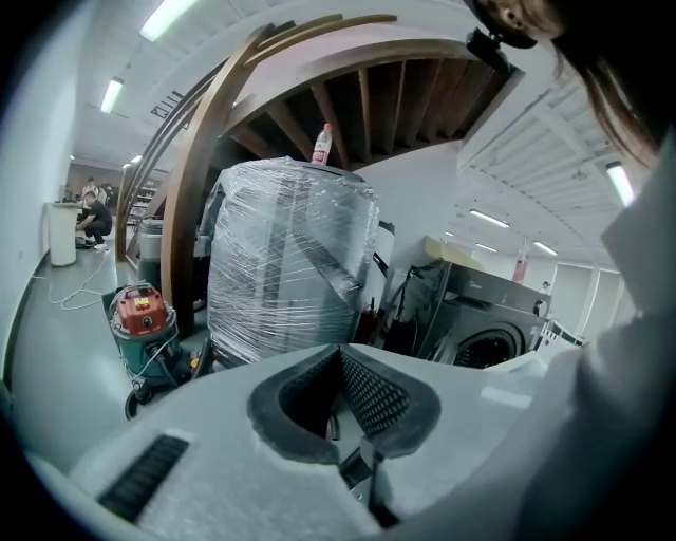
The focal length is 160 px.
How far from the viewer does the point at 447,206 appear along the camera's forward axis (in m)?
1.68

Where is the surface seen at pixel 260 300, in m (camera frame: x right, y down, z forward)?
(-0.277, 0.120, 0.523)

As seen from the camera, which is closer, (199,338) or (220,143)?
(220,143)

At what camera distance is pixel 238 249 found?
515 millimetres

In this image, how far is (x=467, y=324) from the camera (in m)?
0.45

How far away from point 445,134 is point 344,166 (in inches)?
51.91

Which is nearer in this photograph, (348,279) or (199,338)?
(348,279)

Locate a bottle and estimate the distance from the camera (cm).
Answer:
(322, 143), 56.4 cm

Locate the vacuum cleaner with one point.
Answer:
(142, 318)

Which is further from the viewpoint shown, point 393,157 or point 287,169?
point 393,157

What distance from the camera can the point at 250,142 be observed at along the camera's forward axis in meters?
0.84

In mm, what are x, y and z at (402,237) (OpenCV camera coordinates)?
(758, -350, 1797)

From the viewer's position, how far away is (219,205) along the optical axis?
1.858ft

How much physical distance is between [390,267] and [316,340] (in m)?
1.16

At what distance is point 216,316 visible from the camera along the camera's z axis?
0.57 metres

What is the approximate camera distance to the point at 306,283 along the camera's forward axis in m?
0.51

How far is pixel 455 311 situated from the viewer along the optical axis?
457mm

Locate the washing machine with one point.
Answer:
(498, 308)

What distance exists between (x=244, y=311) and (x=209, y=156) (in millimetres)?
885

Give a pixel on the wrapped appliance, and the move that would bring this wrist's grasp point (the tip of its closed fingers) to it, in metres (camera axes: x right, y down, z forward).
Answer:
(284, 254), offset (-0.184, -0.094, 0.391)

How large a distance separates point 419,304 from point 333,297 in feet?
1.32
